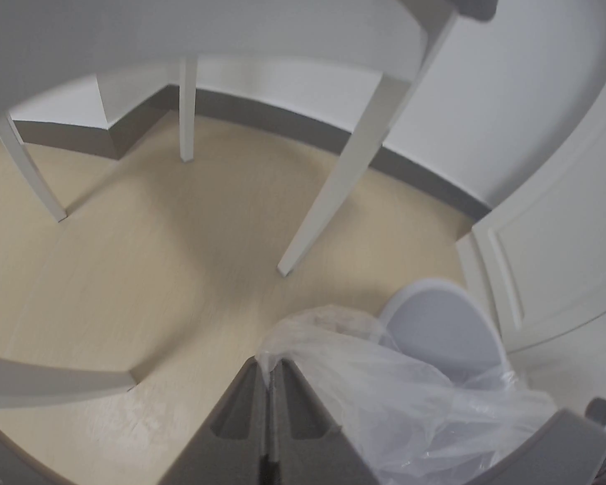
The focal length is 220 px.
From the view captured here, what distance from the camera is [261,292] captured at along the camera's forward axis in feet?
1.221

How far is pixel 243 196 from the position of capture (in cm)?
47.2

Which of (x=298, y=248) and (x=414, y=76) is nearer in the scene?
(x=414, y=76)

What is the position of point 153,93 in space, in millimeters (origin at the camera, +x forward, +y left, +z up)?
(437, 404, 430)

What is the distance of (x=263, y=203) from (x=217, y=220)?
11.6 centimetres

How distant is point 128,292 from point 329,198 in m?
0.348

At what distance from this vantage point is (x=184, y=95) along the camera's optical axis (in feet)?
1.089

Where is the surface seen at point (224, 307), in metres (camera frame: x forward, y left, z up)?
(0.334, 0.129, -0.110)

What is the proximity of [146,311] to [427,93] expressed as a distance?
2.765ft

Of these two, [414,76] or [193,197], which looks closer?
[414,76]

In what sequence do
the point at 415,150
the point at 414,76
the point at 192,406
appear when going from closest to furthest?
the point at 414,76 → the point at 192,406 → the point at 415,150

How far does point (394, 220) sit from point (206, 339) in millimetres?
581

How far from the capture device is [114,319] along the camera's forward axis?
0.248 m

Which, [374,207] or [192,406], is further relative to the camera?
[374,207]

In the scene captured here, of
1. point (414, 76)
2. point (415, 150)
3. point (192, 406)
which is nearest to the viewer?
point (414, 76)

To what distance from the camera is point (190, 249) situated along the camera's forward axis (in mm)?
361

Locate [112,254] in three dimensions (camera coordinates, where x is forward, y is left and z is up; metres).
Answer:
(0.295, 0.342, -0.022)

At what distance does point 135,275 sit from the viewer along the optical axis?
296 millimetres

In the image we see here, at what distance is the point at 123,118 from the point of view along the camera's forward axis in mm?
361

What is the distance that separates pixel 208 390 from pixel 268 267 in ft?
0.777

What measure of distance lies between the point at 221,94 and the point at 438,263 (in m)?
0.826

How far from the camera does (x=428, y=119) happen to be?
0.566 metres

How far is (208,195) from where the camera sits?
1.438 ft
